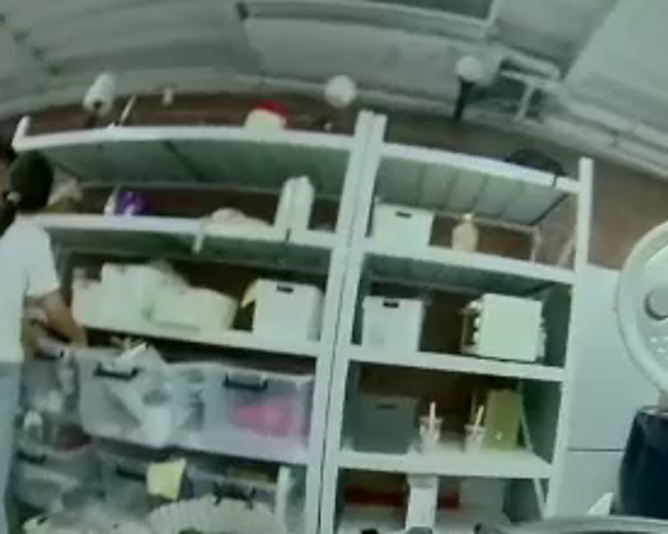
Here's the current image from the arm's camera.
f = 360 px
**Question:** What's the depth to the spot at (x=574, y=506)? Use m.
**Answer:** about 1.144 meters

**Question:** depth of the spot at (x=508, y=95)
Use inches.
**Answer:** about 81.8 inches

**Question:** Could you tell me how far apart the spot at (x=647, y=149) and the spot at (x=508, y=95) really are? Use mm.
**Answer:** about 946 millimeters

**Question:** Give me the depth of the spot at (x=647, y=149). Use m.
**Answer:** about 1.786 meters

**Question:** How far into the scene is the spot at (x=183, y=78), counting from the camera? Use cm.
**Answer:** about 243.8 centimeters

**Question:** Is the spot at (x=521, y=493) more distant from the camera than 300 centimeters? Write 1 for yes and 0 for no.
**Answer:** 0

